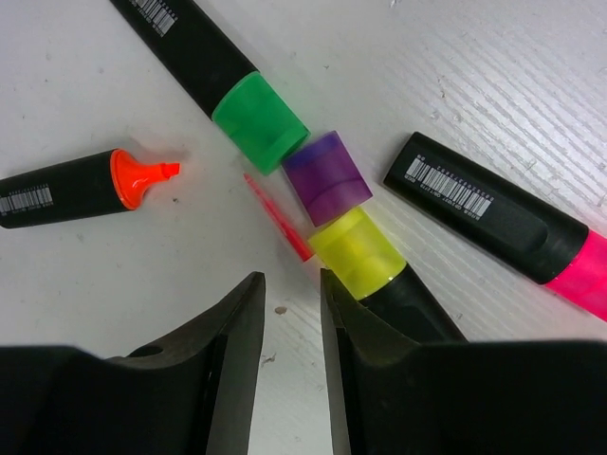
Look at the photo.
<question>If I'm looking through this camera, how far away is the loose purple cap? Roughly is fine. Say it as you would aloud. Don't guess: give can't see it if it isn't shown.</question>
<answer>Fourteen centimetres</answer>
